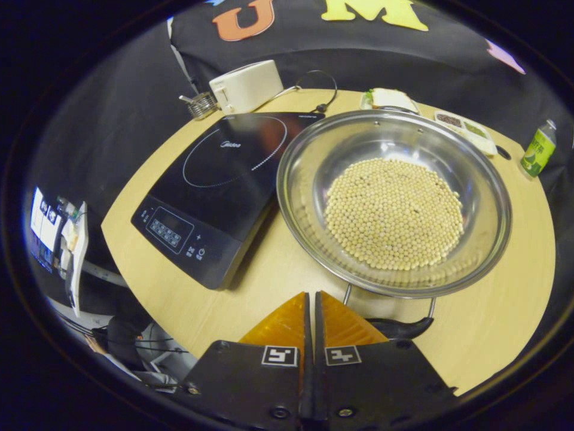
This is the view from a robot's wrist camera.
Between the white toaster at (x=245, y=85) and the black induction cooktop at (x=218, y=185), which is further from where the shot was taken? white toaster
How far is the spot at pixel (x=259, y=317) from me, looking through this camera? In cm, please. 18.8
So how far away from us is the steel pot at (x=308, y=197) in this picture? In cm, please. 21.9
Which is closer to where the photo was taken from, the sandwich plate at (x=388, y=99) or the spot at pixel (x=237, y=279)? spot at pixel (x=237, y=279)
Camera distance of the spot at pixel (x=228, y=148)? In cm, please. 29.1
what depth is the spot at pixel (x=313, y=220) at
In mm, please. 206
